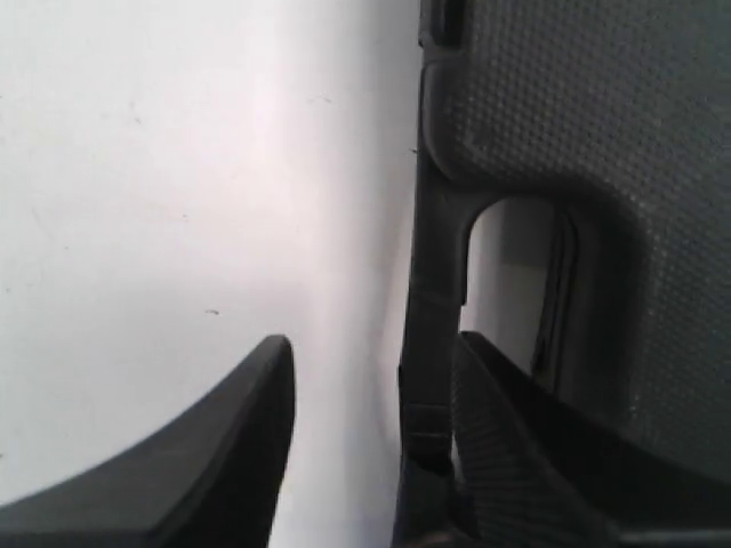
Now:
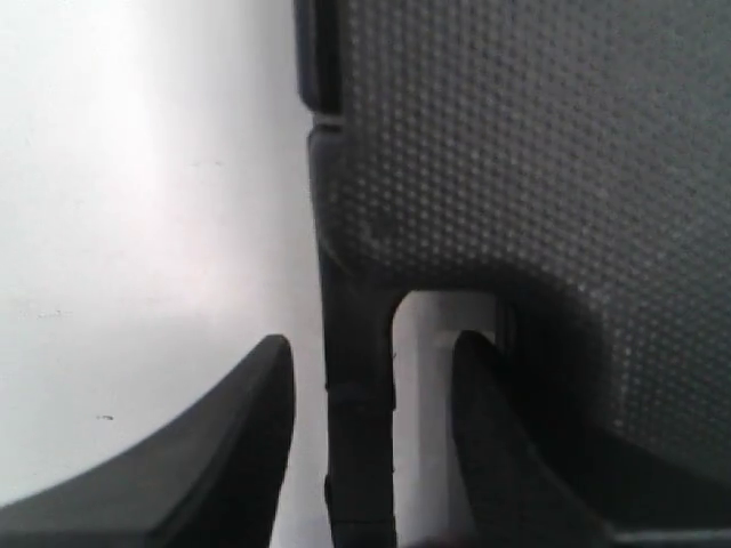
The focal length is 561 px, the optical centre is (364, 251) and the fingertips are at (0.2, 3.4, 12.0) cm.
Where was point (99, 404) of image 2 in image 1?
[208, 301]
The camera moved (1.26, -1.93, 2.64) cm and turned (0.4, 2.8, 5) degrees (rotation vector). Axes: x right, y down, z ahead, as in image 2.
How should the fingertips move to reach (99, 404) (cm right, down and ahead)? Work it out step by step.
Match in image 1: (208, 301)
Lens distortion: small
With the camera's turn undone = (208, 301) rotated by (-0.4, -2.8, -5) degrees = (183, 321)
Parallax in x = 183 - 99 = 84 px
Pixels from centre = 183 - 364 = -181 px
Depth = (focal length * move right - pixels from centre * move ahead) / parallax = (561 * 1.26 - (-181) * 2.64) / 84 = (706.86 - (-477.84)) / 84 = 1184.7 / 84 = 14.1 cm
Right of the camera = (x - centre x) * depth / focal length = (99 - 364) * 14.1 / 561 = -6.7 cm
Down from the camera = (y - centre y) * depth / focal length = (404 - 251) * 14.1 / 561 = 3.8 cm
From the fingertips = (right, down, depth) - fingertips = (-6.7, 3.8, 14.1) - (0.2, 3.4, 12.0) = (-6.9, 0.4, 2.1) cm
Between the fingers? no
